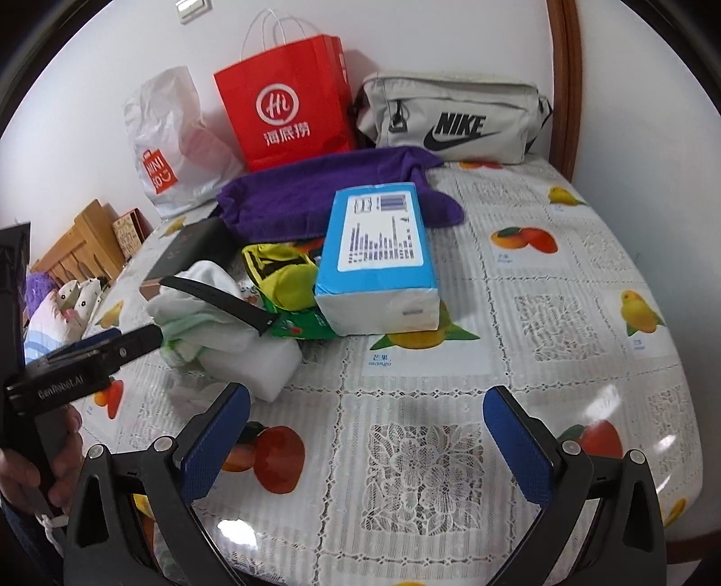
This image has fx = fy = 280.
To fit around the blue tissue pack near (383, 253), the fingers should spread 3.4 inches.
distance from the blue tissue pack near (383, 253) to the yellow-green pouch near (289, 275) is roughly 3.2 inches
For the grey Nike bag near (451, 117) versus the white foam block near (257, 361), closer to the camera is the white foam block.
